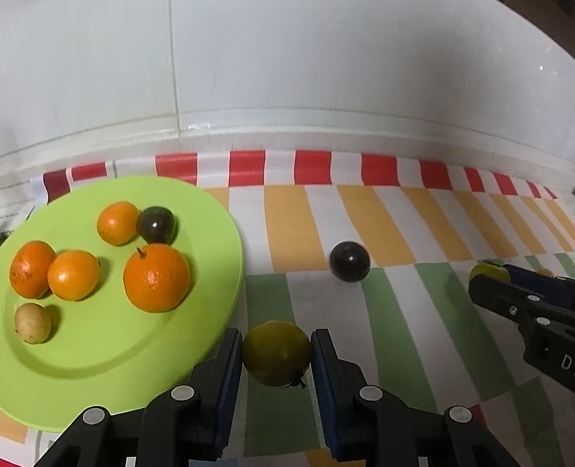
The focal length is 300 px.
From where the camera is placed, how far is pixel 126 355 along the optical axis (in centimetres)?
13.8

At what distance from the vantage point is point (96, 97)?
0.753ft

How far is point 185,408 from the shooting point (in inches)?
2.61

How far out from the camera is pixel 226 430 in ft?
0.23

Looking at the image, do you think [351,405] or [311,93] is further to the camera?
[311,93]

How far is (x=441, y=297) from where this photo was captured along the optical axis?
19.4 centimetres

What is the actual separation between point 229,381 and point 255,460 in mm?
65

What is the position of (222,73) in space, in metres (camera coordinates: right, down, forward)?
(-0.058, -0.151, 0.247)

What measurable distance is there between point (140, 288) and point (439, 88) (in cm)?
34.8

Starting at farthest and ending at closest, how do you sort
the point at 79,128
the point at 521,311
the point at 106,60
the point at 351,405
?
the point at 79,128 → the point at 106,60 → the point at 521,311 → the point at 351,405

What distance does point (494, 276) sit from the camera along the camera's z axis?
159mm

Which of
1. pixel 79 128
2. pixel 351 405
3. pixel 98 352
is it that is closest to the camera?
pixel 351 405

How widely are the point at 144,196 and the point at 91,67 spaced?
14.5 centimetres

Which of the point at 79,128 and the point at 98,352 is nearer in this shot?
the point at 98,352

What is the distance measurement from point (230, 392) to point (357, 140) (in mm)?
279

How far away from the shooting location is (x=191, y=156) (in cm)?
27.4

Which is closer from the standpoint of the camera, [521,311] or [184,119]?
[521,311]

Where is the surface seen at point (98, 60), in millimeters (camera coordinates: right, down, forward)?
(-173, -168, 206)

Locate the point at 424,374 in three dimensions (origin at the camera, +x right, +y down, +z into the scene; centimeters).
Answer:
(8.1, 8.0, 14.8)

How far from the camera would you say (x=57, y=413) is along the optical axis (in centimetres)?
9.6

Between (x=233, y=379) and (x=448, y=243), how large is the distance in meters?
0.22

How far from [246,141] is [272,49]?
0.10 m

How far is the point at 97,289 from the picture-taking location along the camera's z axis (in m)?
0.17
